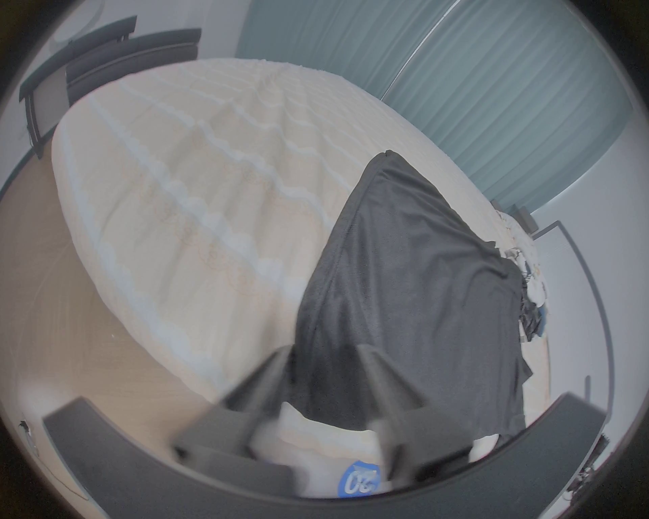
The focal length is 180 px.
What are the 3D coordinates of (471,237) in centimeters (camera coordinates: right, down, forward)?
(32.8, -5.0, 31.9)

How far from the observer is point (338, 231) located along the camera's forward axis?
15.9 cm

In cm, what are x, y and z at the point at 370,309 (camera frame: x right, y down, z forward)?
(3.8, 4.1, 13.9)

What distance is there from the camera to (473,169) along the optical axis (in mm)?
1122

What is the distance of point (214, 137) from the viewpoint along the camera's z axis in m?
0.154

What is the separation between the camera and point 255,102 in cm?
22.0

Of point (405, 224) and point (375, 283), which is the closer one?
point (375, 283)

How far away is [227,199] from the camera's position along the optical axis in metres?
0.130

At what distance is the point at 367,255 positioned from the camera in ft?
0.526

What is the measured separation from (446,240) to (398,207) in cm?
11.3

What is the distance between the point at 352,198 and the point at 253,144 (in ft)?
0.431

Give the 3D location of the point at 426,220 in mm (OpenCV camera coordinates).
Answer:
(160, -62, 248)

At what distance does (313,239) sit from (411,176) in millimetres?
269

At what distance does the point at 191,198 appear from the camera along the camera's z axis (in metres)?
0.117

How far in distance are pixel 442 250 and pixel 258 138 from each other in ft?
0.966

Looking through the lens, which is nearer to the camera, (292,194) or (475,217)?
(292,194)

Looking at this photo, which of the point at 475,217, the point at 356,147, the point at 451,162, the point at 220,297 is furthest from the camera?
the point at 451,162

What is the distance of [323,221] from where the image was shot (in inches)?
6.36

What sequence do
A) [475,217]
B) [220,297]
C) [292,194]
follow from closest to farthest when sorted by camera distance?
[220,297] → [292,194] → [475,217]

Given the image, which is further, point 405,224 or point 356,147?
point 356,147

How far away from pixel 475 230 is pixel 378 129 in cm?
40.1

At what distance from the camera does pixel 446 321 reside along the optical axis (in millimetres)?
170

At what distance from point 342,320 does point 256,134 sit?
0.231 meters
